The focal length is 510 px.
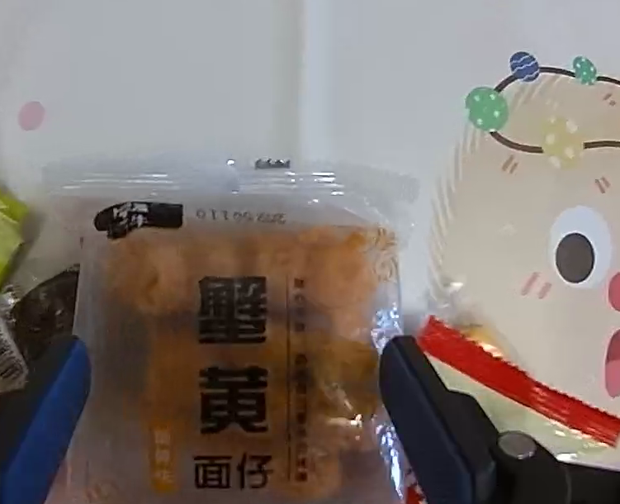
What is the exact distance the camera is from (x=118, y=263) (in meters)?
0.117

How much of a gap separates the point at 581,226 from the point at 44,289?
186mm

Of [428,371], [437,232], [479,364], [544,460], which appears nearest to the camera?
[544,460]

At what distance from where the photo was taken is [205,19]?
0.171 m

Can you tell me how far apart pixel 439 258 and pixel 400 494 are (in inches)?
2.99

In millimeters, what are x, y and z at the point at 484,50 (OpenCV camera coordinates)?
(67, -73, 170)

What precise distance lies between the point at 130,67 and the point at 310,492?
154 mm

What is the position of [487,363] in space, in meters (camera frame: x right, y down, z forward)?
(0.049, 0.031, 0.129)

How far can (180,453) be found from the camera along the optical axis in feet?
0.357

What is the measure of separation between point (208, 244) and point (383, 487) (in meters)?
0.079

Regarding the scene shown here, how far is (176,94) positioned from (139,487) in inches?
5.09

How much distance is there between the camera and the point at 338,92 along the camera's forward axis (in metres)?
0.168

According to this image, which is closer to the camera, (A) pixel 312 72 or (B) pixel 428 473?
(B) pixel 428 473

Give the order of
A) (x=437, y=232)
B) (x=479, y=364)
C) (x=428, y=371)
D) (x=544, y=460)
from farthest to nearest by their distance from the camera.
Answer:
(x=437, y=232) → (x=479, y=364) → (x=428, y=371) → (x=544, y=460)

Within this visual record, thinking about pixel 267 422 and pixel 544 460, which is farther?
pixel 267 422

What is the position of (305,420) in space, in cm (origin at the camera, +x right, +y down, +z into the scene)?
(0.0, 4.0, 11.6)

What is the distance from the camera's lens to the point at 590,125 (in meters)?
0.167

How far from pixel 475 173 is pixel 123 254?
0.117m

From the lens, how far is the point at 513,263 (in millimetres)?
164

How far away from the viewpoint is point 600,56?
0.170 m

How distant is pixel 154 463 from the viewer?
0.353 feet

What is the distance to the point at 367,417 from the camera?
0.121 meters
